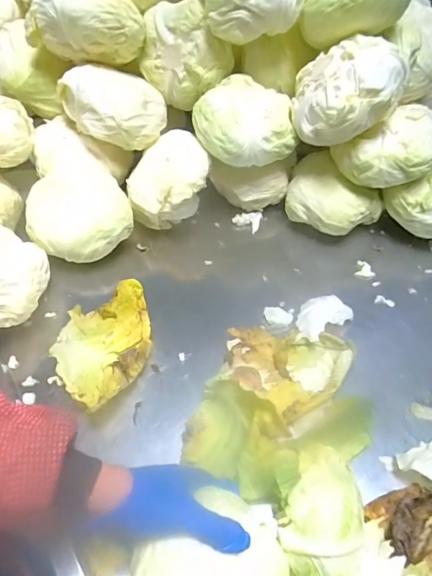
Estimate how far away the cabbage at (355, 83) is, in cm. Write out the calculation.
Opposite edges: (295, 90), (403, 90)
Actual size ≈ 14.7 cm
Size in the image = 403 - 295 = 108 px
Focal length ≈ 430 px
Distance = focal length * actual size / size in the image = 430 * 14.7 / 108 = 58.5 cm
